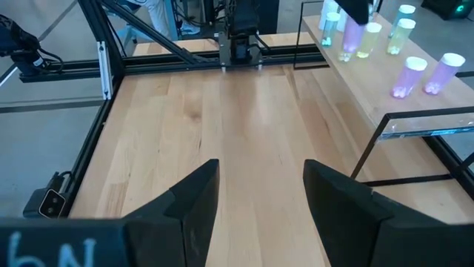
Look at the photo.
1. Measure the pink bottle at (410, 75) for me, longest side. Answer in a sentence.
The true length of the pink bottle at (410, 75), not its pixel size, is 6.5 cm.
